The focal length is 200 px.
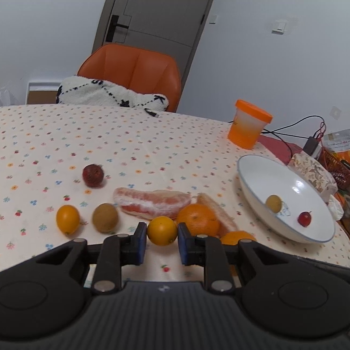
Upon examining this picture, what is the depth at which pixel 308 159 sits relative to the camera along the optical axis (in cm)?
43.1

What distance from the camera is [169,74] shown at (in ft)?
2.666

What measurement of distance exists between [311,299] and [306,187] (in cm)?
36.4

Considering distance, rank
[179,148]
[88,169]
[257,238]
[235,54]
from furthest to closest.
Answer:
[235,54]
[179,148]
[257,238]
[88,169]

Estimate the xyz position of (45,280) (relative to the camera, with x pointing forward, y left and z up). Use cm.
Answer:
(5.2, 4.5, -3.7)

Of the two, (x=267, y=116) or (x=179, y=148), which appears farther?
(x=267, y=116)

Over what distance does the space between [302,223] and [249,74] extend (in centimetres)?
114.7

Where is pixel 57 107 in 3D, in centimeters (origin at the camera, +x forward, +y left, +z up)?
(36.7, 25.5, 15.0)

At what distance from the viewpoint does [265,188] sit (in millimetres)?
330

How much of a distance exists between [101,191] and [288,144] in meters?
0.828

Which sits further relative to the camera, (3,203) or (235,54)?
(235,54)

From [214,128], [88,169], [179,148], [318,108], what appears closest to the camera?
[88,169]

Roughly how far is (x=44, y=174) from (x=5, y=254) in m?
0.113

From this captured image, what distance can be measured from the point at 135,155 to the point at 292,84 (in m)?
1.013

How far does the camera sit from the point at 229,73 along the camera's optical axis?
126.2 centimetres

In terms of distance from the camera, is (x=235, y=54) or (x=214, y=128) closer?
(x=214, y=128)

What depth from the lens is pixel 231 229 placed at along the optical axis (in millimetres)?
189

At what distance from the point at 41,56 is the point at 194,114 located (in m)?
1.337

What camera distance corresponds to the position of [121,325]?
40 millimetres

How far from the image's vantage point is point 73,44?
112.7cm

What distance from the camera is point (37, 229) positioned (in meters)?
0.146

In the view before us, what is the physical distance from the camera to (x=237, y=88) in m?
1.217

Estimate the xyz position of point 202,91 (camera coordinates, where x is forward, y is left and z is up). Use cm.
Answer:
(153.1, -23.2, 67.7)
